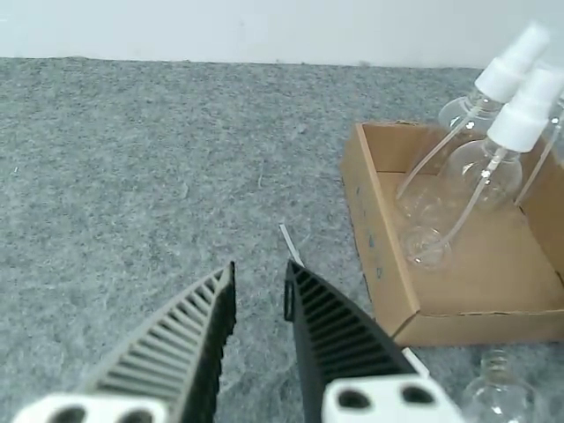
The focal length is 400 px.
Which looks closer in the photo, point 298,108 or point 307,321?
point 307,321

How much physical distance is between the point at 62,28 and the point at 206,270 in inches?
11.61

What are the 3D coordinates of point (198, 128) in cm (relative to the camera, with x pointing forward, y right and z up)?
(36.4, -7.6, 7.8)

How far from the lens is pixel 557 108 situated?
0.27 meters

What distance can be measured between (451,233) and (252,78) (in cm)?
26.6

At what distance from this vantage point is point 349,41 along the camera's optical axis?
44.3 cm

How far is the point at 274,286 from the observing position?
0.881ft

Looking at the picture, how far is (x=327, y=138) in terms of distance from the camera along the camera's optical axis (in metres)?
0.37

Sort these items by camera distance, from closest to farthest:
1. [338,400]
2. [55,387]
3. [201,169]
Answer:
[338,400] → [55,387] → [201,169]

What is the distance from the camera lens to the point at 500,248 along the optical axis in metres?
0.31

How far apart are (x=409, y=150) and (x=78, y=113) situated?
290mm

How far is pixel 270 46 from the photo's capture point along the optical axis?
0.43m

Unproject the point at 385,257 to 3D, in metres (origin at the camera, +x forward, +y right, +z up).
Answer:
(0.245, 0.064, -0.027)

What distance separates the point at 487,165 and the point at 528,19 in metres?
0.35

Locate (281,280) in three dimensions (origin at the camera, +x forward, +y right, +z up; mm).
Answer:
(272, 0, -46)

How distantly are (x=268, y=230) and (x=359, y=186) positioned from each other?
0.07 metres

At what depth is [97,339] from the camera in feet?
0.77

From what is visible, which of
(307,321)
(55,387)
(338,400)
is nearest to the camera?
(338,400)

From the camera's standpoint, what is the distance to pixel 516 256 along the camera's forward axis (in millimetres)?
310

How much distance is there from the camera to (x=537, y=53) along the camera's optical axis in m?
0.22

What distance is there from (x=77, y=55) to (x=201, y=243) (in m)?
0.27

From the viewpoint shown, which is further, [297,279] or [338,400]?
[297,279]

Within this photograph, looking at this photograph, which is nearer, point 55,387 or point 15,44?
point 55,387
